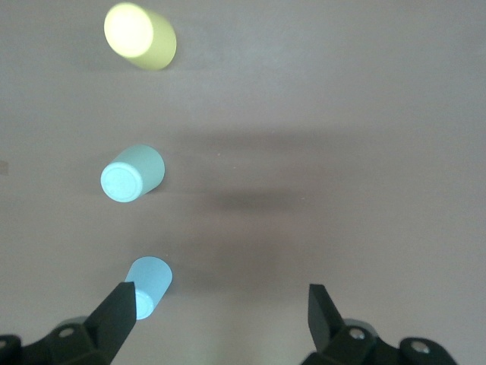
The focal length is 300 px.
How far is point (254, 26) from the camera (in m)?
0.406
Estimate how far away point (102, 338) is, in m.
0.116
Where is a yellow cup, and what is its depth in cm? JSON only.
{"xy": [139, 33], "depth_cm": 33.3}
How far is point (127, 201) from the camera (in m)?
0.400
